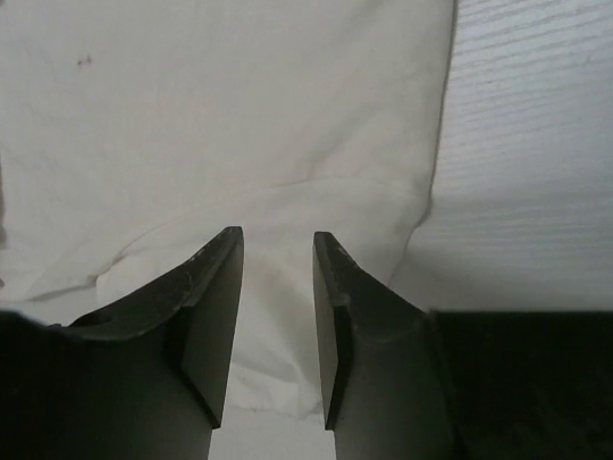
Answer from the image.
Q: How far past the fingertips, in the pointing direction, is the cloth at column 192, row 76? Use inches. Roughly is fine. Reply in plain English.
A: In the pointing direction, the distance still to close between the jaws and the cloth at column 192, row 76 is 5 inches.
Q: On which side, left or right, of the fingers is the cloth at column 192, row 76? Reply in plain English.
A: The cloth at column 192, row 76 lies to the gripper's left.
